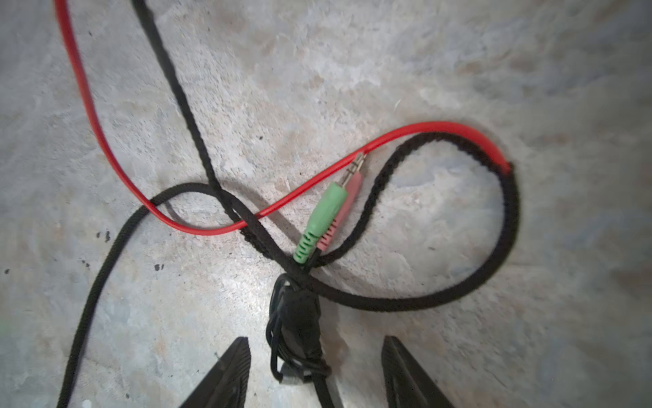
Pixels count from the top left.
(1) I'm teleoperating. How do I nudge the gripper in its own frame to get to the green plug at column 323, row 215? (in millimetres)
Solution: Move the gripper 5 millimetres right, 48 millimetres up and 21 millimetres forward.
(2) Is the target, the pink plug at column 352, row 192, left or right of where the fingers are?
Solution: Right, I think.
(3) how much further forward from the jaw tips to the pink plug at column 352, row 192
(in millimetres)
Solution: About 33 millimetres along the axis.
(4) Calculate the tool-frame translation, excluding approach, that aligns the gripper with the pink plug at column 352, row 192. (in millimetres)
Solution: To line the gripper up with the pink plug at column 352, row 192 in its own frame, it should move 18 millimetres right and 52 millimetres up.
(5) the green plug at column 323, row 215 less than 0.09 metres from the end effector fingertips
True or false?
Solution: True
